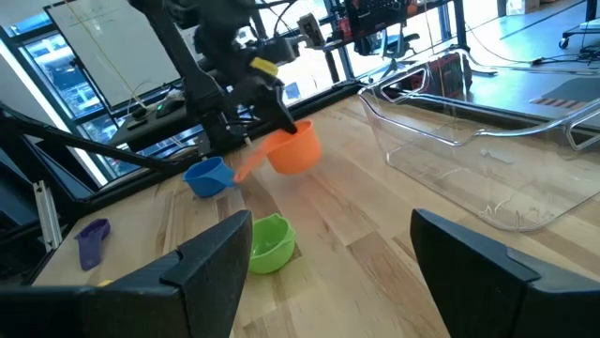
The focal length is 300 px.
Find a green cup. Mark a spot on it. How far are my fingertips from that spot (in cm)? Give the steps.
Where the fingertips would meet: at (334, 222), depth ≈ 10.9 cm
Green cup: at (274, 234), depth ≈ 36.0 cm
Forward = object depth - fingertip depth = 36.0 - 10.9 = 25.1 cm
Right of the fingertips ≈ -4.7 cm
Down from the fingertips ≈ 5.7 cm
Distance = √(forward² + right² + down²) = √(25.1² + (-4.7)² + 5.7²) = 26.2 cm
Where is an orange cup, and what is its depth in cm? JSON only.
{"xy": [292, 153], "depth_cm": 44.0}
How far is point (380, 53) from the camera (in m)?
3.355
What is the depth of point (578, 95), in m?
2.040
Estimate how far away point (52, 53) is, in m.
2.815
